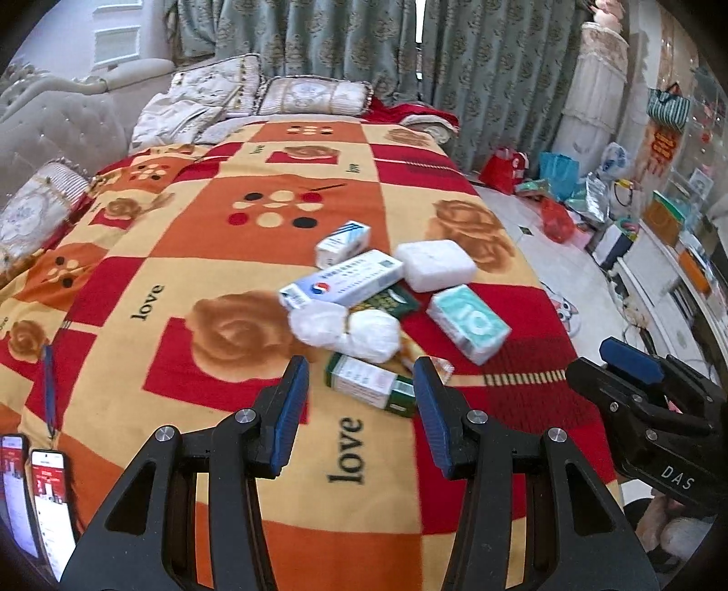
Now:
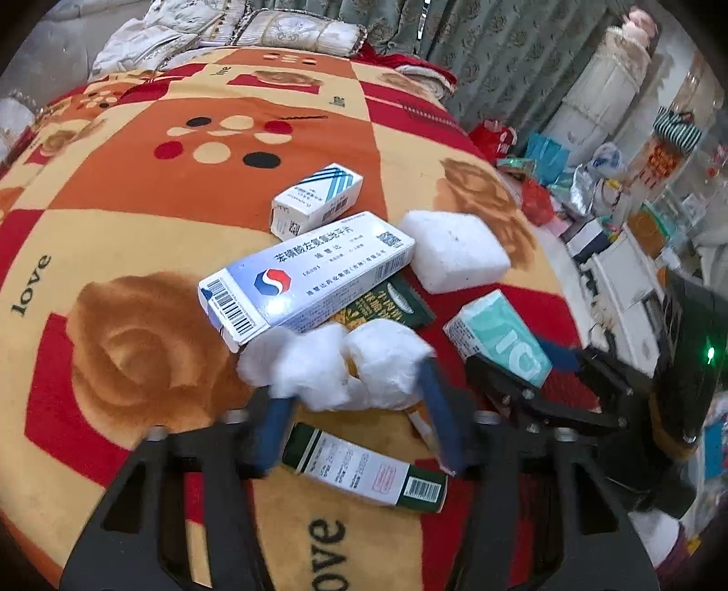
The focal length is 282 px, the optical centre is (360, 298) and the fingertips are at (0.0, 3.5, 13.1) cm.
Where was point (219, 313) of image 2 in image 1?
[293, 302]
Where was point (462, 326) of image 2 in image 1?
[434, 306]
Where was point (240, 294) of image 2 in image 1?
[303, 294]
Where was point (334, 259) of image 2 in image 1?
[353, 276]
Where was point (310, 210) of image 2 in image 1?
[338, 250]
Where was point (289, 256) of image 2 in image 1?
[328, 276]
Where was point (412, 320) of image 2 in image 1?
[404, 307]
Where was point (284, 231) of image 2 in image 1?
[324, 264]
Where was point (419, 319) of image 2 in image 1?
[410, 307]
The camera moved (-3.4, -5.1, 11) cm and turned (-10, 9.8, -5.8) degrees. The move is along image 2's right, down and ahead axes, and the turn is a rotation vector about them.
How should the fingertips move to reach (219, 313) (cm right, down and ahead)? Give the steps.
Match in image 1: (293, 302)
Lens distortion: small
Corrected for the turn = (293, 302) rotated by (10, -9.8, 5.8) degrees = (240, 241)
Disparity in y = 241 - 313 = -72 px
Pixels from centre = 241 - 298 = -57 px
Depth = (focal length * move down - pixels from centre * move ahead) / disparity = (282 * (-5.1) - (-57) * 11) / (-72) = (-1438.2 - (-627)) / (-72) = -811.2 / (-72) = 11.3 cm
Right of the camera ~ -6.2 cm
Down from the camera ~ 0.6 cm
Offset = (right, down, depth) - fingertips = (-6.2, 0.6, 11.3) - (0.0, 3.5, 13.1) = (-6.2, -2.9, -1.8) cm
Would the fingertips close on that exact spot? no
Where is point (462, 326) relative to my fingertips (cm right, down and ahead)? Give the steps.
Match in image 1: (434, 306)
Lens distortion: small
Corrected for the turn = (434, 306) rotated by (10, -9.8, 5.8) degrees = (386, 262)
Disparity in x = 386 - 462 = -76 px
Pixels from centre = 386 - 360 = 26 px
Depth = (focal length * move right - pixels from centre * move ahead) / disparity = (282 * (-3.4) - 26 * 11) / (-76) = (-958.8 - 286) / (-76) = -1244.8 / (-76) = 16.4 cm
Right of the camera ~ 6.2 cm
Down from the camera ~ 1.7 cm
Offset = (right, down, depth) - fingertips = (6.2, 1.7, 16.4) - (0.0, 3.5, 13.1) = (6.2, -1.8, 3.3) cm
Would the fingertips close on that exact spot? no
